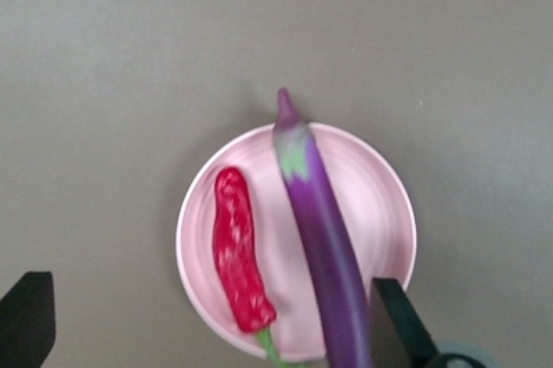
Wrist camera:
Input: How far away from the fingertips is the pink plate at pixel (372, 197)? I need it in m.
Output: Approximately 0.318 meters.
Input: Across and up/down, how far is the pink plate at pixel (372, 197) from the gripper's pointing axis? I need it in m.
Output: Right: 0.118 meters and down: 0.042 meters.
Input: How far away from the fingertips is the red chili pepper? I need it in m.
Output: Approximately 0.279 meters.
